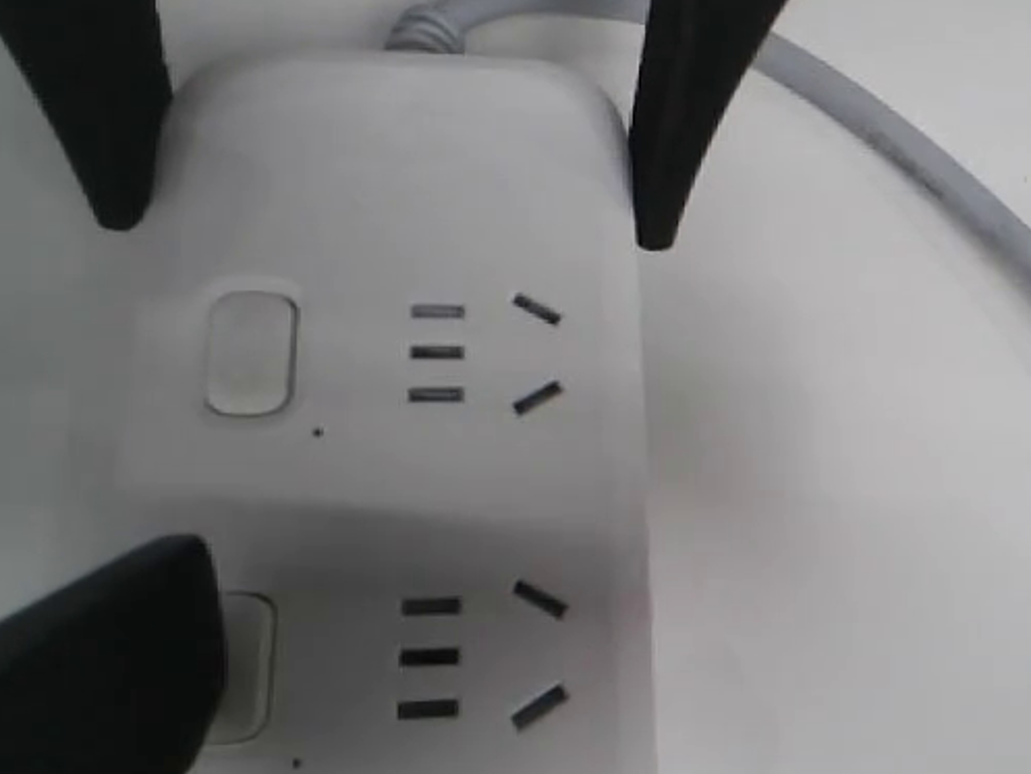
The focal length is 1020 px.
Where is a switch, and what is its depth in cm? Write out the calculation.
Pixel: (252, 660)
Opposite edges: (237, 742), (252, 591)
Apparent span = √((252 − 237)² + (742 − 591)²) = 152 px
Actual span ≈ 1.9 cm
Distance = focal length × actual span ÷ apparent span = 1020 × 1.9 ÷ 152 = 12.8 cm
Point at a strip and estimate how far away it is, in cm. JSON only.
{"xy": [382, 156], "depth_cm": 15.8}
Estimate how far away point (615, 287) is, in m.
0.157
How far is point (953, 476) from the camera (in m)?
0.186
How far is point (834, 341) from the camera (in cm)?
19.0
